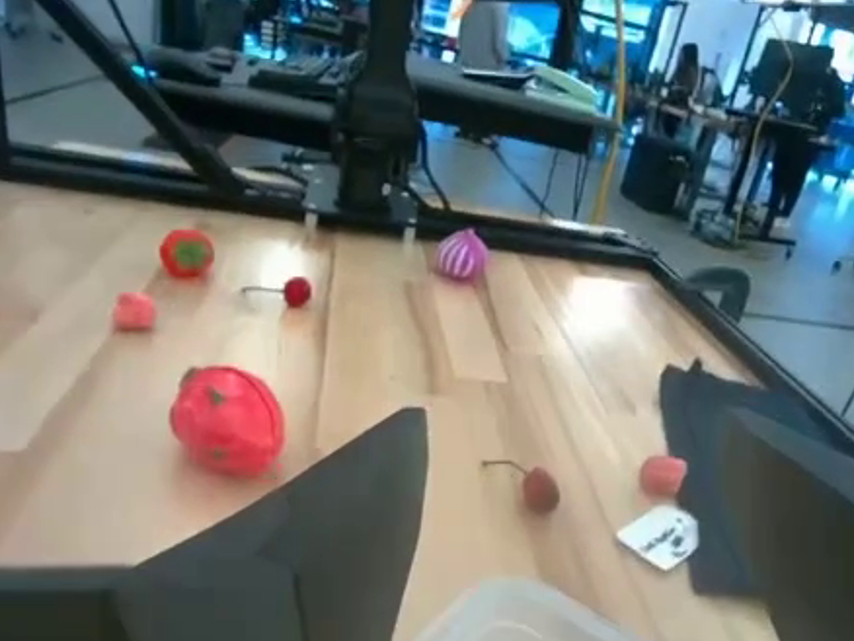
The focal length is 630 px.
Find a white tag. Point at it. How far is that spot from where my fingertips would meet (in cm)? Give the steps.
Where the fingertips would meet: at (582, 427), depth ≈ 10.9 cm
White tag: at (659, 536), depth ≈ 35.4 cm
Forward = object depth - fingertip depth = 35.4 - 10.9 = 24.5 cm
Right of the fingertips ≈ 6.7 cm
Down from the fingertips ≈ 10.3 cm
Total distance = √(forward² + right² + down²) = √(24.5² + 6.7² + 10.3²) = 27.4 cm
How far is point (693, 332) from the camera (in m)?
0.661
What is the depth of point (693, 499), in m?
0.384
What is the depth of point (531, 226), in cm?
82.6
